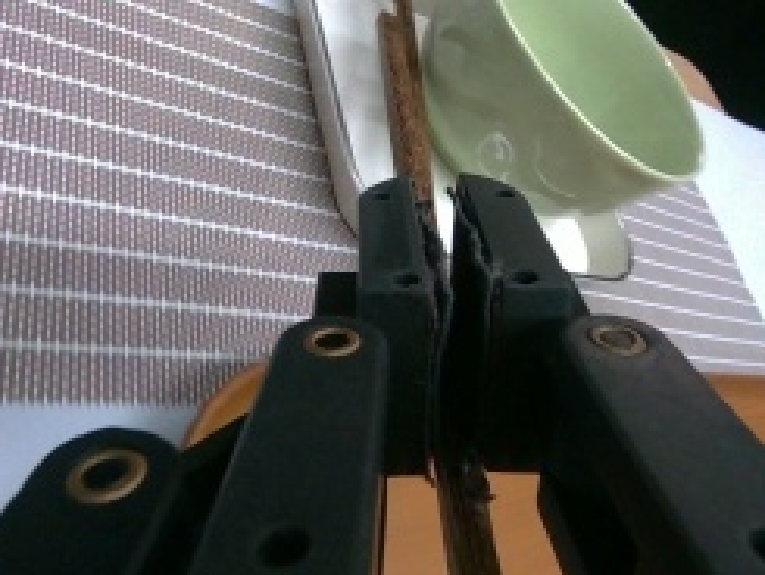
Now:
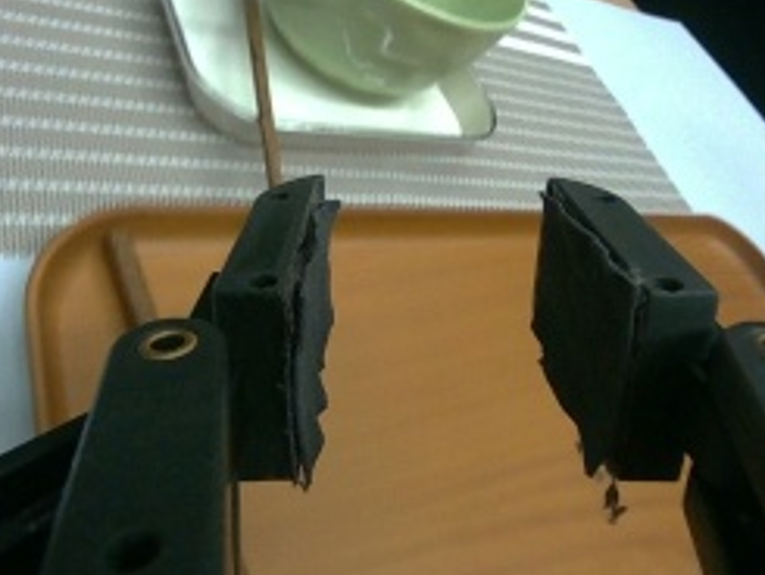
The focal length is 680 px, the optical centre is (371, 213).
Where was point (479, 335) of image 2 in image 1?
hidden
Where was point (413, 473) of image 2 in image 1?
out of view
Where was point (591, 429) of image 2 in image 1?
on the gripper
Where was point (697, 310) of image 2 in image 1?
on the gripper
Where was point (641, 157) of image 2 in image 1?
[740, 297]
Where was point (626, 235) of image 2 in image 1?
on the gripper
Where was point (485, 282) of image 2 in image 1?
hidden
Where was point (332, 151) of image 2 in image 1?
hidden
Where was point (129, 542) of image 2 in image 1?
on the gripper
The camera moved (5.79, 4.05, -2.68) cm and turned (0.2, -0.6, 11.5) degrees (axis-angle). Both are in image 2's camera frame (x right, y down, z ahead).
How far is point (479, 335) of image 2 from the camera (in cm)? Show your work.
Match in image 1: hidden, so can't triangulate
Depth ≈ 24.7 cm
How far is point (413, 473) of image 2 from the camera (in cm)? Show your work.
Match in image 1: out of view, so can't triangulate
Depth ≈ 19.9 cm
